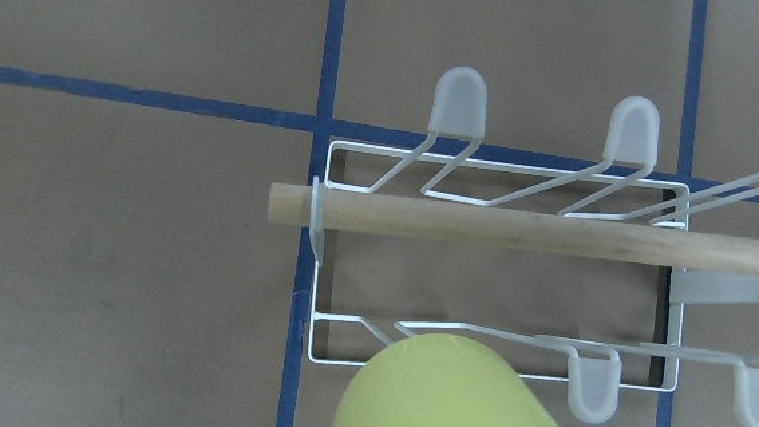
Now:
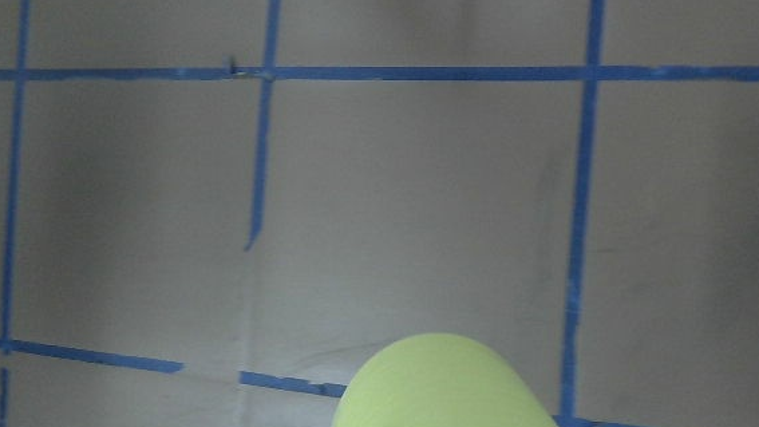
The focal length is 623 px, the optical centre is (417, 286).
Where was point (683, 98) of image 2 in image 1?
[9, 105]
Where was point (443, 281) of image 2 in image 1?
out of view
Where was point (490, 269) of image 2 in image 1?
out of view
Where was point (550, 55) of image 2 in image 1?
out of view
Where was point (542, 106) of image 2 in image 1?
out of view
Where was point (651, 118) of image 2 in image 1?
out of view
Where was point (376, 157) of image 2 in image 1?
out of view
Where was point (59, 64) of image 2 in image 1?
out of view
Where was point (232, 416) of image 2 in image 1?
out of view
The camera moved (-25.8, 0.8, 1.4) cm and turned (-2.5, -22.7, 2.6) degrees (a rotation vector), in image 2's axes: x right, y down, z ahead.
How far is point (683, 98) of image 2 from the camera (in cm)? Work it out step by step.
In image 1: (9, 105)
Lens distortion: small
Without the rotation = (9, 105) rotated by (2.5, 22.7, -2.6) degrees = (292, 116)
Disparity in x = 292 - 683 = -391 px
Pixels from centre = 292 - 417 = -125 px
Depth = (focal length * move right - pixels from centre * move ahead) / disparity = (623 * (-25.8) - (-125) * 1.4) / (-391) = (-16073.4 - (-175)) / (-391) = -15898.4 / (-391) = 40.7 cm
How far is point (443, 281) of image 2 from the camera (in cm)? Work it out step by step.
In image 1: out of view, so can't triangulate
Depth ~ 44.7 cm
